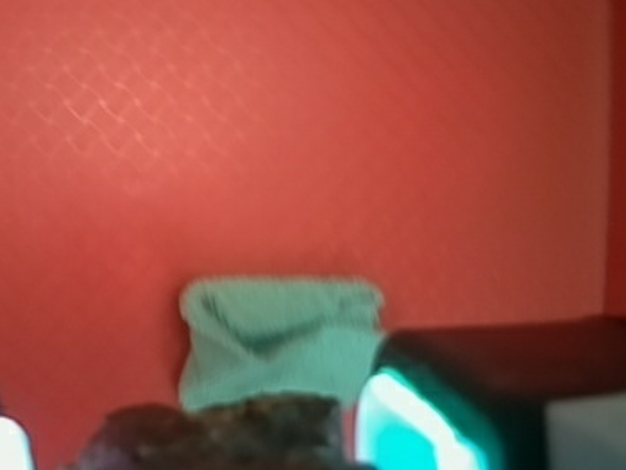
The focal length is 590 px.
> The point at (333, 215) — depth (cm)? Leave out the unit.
22.0
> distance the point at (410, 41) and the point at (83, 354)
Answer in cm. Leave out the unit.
16.3
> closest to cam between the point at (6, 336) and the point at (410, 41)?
point at (6, 336)
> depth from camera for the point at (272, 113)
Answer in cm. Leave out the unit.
20.8
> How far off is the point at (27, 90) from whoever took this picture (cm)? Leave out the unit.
18.1
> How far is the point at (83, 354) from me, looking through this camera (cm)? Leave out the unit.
19.8
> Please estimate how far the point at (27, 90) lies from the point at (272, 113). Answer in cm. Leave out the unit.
8.5
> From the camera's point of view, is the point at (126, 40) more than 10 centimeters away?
Yes.
